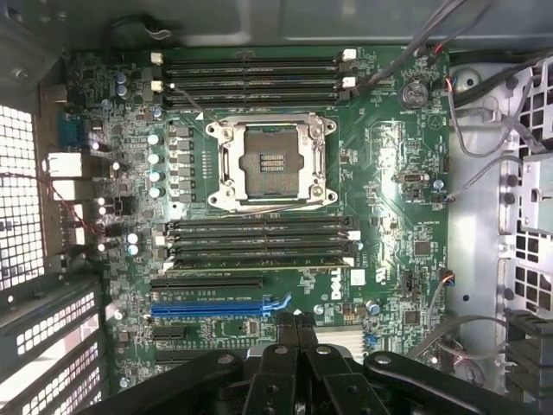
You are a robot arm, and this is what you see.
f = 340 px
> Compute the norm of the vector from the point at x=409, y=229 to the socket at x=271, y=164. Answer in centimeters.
12.5 cm.
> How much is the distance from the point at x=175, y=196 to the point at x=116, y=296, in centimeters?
9.7 cm.
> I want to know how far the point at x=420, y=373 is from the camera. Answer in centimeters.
9.1 cm.
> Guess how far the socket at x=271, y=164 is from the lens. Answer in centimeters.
27.1 cm.
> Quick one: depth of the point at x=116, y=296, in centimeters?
28.1 cm.
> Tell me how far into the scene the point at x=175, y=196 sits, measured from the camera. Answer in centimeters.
27.4 cm.
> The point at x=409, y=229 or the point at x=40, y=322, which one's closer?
The point at x=40, y=322.
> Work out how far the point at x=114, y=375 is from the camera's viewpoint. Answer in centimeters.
28.6 cm.
